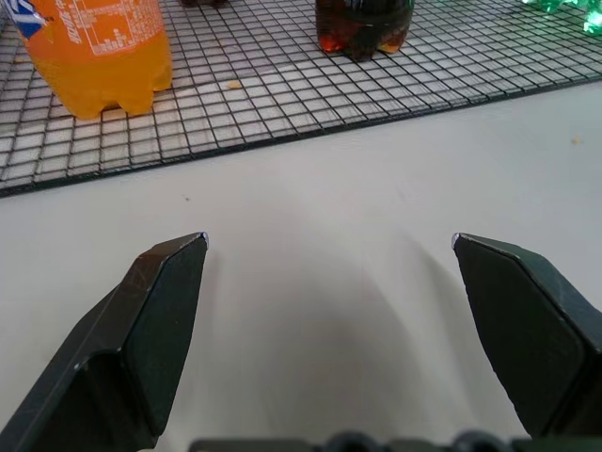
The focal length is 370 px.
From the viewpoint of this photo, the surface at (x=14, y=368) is 0.107 m away.
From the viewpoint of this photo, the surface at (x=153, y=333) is 0.068 m away.
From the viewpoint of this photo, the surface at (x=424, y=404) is 0.101 m away.
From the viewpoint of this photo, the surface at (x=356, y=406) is 0.100 m away.
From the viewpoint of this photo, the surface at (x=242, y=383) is 0.104 m away.
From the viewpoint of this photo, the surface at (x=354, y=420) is 0.097 m away.
